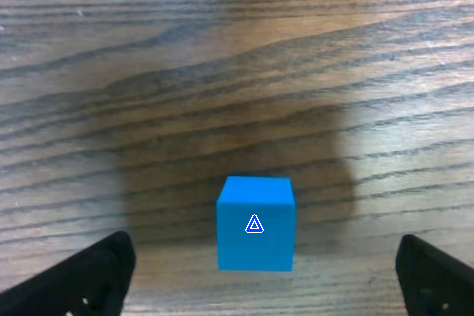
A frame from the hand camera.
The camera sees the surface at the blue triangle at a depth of 0.094 m.
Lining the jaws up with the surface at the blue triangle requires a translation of 0.003 m to the left and 0.012 m up.
